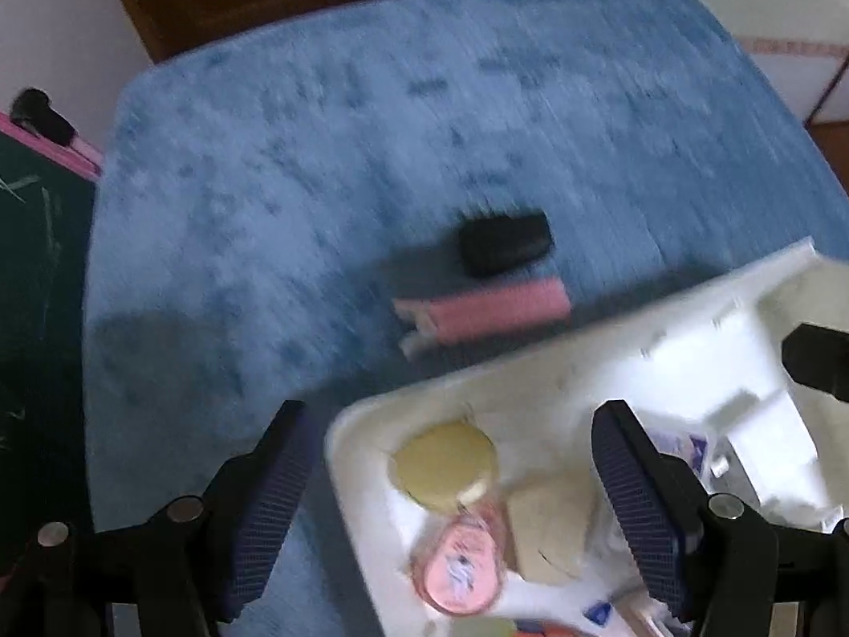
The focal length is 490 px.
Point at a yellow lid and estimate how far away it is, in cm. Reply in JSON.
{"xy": [444, 455], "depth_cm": 25.0}
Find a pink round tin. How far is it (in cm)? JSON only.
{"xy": [461, 563], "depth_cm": 22.9}
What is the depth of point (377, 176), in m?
0.352
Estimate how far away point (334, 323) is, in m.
0.306
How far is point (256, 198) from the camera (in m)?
0.347
